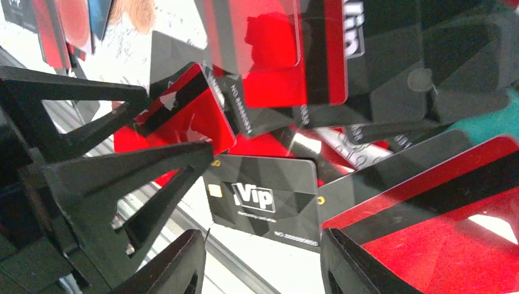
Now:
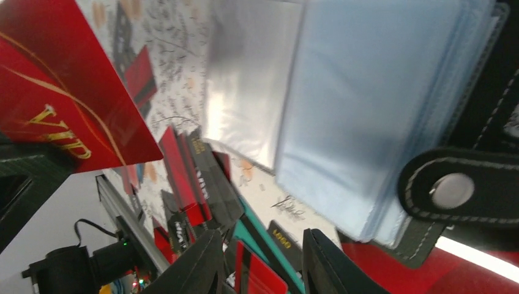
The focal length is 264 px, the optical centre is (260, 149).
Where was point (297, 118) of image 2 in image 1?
out of view
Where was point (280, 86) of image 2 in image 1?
out of view
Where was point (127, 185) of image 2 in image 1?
[55, 48]
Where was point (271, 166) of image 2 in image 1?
out of view
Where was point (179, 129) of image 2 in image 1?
out of view
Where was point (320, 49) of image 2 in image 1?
out of view
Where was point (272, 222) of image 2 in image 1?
out of view
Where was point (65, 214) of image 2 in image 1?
out of view
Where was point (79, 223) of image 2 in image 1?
out of view
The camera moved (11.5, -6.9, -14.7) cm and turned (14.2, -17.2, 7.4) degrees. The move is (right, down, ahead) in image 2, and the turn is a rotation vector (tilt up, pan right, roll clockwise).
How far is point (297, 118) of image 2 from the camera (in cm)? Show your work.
Same point in image 1: out of view, so can't triangulate
Depth by eye ≈ 12.5 cm
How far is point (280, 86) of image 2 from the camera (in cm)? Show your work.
Same point in image 1: out of view, so can't triangulate
Depth by eye ≈ 13.7 cm
